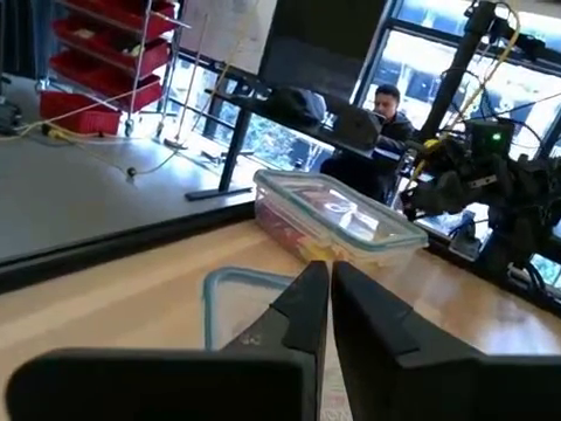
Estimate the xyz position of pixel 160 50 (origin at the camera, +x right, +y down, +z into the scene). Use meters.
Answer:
(-1.130, -1.508, 3.620)

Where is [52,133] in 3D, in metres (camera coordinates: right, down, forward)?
(-1.742, -0.584, 2.941)

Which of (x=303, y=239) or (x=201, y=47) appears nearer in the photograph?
(x=303, y=239)

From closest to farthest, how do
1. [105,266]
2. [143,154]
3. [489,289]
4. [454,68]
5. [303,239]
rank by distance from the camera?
[105,266]
[303,239]
[489,289]
[454,68]
[143,154]

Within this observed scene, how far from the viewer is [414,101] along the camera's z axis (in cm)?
326.1

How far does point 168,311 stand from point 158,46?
149.17 inches

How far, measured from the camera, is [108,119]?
3556mm

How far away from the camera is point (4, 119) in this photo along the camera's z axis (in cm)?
265.7

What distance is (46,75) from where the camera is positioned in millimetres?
3741

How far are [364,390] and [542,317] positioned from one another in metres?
0.704

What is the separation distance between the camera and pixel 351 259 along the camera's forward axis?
0.473m

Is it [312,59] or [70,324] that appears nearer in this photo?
[70,324]

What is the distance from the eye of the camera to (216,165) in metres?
3.537

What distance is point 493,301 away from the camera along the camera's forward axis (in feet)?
2.010

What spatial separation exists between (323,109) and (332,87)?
26.53 inches

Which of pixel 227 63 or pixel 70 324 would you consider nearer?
pixel 70 324

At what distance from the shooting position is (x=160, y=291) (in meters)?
0.359

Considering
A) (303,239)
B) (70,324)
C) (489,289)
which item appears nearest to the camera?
(70,324)

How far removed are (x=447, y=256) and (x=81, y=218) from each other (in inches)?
72.44

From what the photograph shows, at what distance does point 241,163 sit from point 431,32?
6.689 feet

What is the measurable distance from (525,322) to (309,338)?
25.73 inches

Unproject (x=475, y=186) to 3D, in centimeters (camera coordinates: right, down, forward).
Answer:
(30.3, -3.7, 57.6)

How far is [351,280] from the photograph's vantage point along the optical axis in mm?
90
